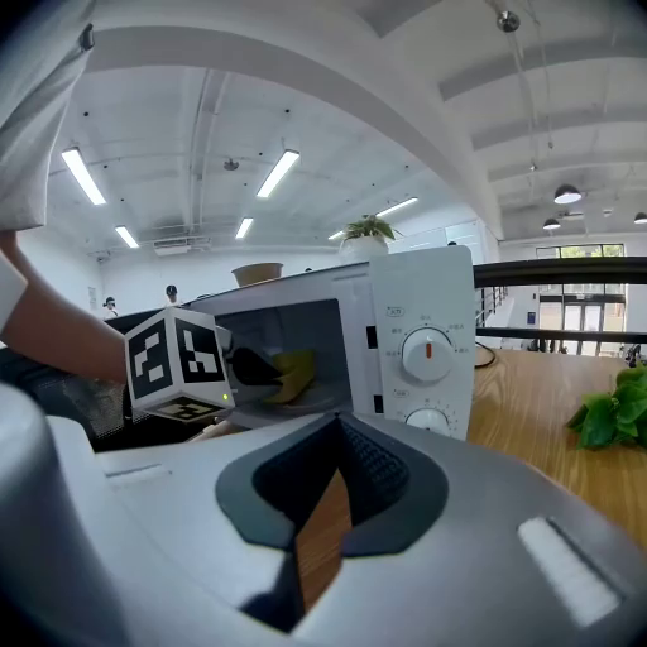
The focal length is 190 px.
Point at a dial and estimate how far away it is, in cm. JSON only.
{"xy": [426, 349], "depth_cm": 13.0}
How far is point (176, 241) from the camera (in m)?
3.838
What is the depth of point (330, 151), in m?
2.769
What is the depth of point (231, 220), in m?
4.244
